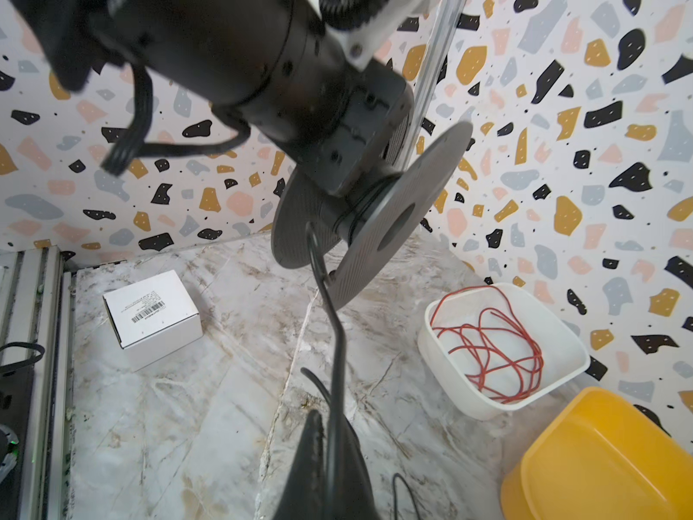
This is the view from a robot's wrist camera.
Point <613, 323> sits 50.7 centimeters from the camera.
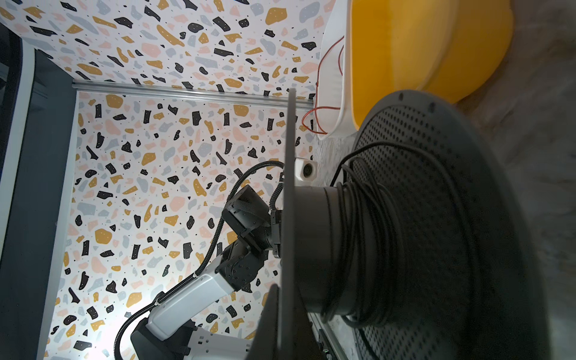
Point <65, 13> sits 51.9 centimeters from the camera.
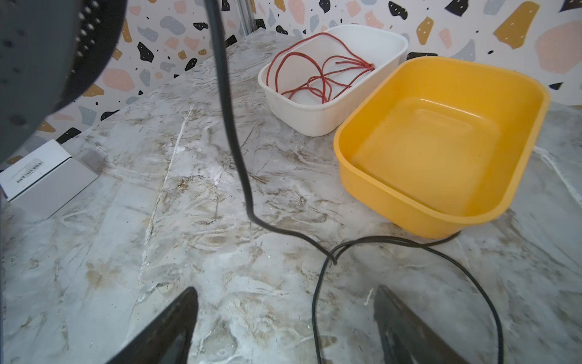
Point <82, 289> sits 25.0 centimeters from the camera.
